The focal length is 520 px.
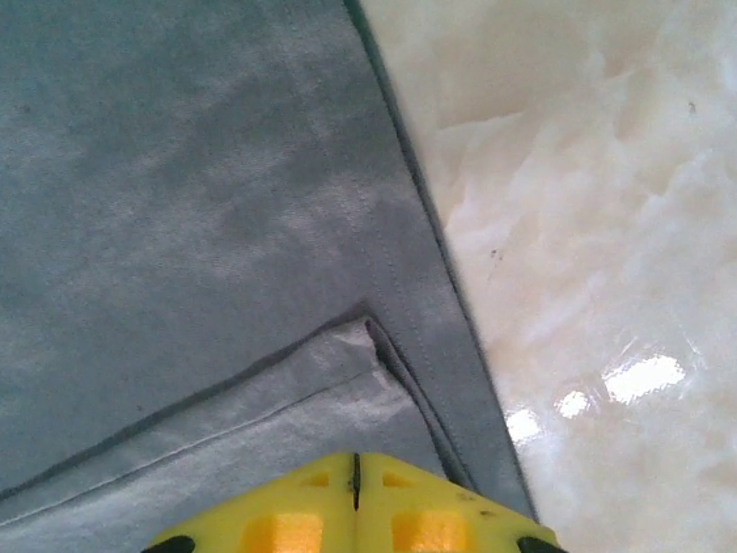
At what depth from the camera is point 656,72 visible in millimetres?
134

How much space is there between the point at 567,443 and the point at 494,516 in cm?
10.7

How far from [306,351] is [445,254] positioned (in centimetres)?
5.4

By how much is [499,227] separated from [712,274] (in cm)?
6.0

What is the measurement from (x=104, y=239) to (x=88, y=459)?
0.086 meters

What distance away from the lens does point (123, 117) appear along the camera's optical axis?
155 mm

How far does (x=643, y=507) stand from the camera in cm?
16.4

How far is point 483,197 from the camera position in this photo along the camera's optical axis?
0.147 meters

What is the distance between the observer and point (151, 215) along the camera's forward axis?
162 millimetres

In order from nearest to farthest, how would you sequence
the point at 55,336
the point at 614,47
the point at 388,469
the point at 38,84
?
the point at 388,469 < the point at 614,47 < the point at 38,84 < the point at 55,336

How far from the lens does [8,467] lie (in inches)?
7.67

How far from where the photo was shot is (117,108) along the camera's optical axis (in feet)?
0.508

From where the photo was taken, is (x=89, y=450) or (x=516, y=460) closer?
(x=516, y=460)

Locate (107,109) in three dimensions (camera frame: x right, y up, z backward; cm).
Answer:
(-8.0, 5.1, -15.5)

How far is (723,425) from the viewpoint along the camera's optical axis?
0.505 ft

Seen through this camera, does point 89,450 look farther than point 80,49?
Yes

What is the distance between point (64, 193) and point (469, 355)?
0.457ft

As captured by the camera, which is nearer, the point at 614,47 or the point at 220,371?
the point at 614,47

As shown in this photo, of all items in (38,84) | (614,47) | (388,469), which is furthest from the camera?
(38,84)

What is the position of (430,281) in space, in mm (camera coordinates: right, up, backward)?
(18, -1, -154)

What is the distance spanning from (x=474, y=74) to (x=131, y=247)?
11.8 centimetres

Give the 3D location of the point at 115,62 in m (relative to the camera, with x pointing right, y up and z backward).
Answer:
(-0.075, 0.064, -0.152)

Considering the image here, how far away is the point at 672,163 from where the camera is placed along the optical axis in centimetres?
13.9
